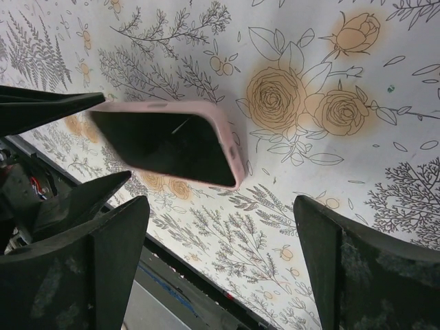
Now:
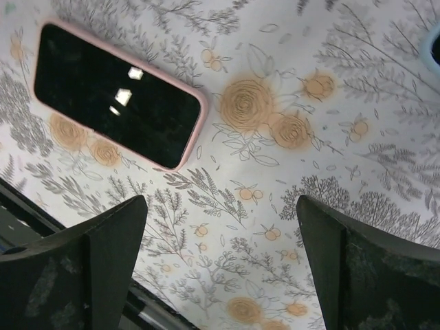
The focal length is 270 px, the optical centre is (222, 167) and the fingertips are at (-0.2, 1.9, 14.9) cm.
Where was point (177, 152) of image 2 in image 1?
[223, 172]
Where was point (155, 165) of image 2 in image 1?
[217, 190]
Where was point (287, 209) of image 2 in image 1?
[380, 217]
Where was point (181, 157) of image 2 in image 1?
[234, 176]
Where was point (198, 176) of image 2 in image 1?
[259, 194]
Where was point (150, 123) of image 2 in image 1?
[187, 154]
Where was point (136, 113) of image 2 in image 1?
[177, 149]
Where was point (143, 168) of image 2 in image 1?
[210, 195]
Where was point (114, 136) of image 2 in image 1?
[177, 173]
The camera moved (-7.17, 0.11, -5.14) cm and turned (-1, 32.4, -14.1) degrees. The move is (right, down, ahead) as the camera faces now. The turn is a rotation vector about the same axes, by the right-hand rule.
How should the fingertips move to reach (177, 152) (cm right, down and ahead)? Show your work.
In image 1: (223, 172)
Lens distortion: small
With the camera's turn undone = (223, 172) rotated by (1, -32.4, 14.1) degrees = (53, 146)
Disparity in x = 53 - 177 = -124 px
Pixels from centre = 53 - 222 = -169 px
Depth = (focal length * move right - pixels from centre * move ahead) / disparity = (270 * (-7.17) - (-169) * (-5.14)) / (-124) = (-1935.9 - 868.66) / (-124) = -2804.56 / (-124) = 22.6 cm
Right of the camera = (x - centre x) * depth / focal length = (177 - 222) * 22.6 / 270 = -3.8 cm
Down from the camera = (y - centre y) * depth / focal length = (152 - 167) * 22.6 / 270 = -1.3 cm
Offset = (right, down, depth) - fingertips = (-3.8, -1.3, 22.6) - (-0.2, 1.9, 14.9) = (-3.6, -3.2, 7.7) cm
Is that point where the fingertips would close? no
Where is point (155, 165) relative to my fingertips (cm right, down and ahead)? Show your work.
In image 1: (217, 190)
Lens distortion: small
With the camera's turn undone = (217, 190) rotated by (1, -32.4, 14.1) degrees = (39, 165)
Disparity in x = 39 - 155 = -116 px
Pixels from centre = 39 - 222 = -183 px
Depth = (focal length * move right - pixels from centre * move ahead) / disparity = (270 * (-7.17) - (-183) * (-5.14)) / (-116) = (-1935.9 - 940.62) / (-116) = -2876.52 / (-116) = 24.8 cm
Right of the camera = (x - centre x) * depth / focal length = (155 - 222) * 24.8 / 270 = -6.2 cm
Down from the camera = (y - centre y) * depth / focal length = (165 - 167) * 24.8 / 270 = -0.2 cm
Offset = (right, down, depth) - fingertips = (-6.2, -0.2, 24.8) - (-0.2, 1.9, 14.9) = (-6.0, -2.1, 9.9) cm
Is that point where the fingertips would close? no
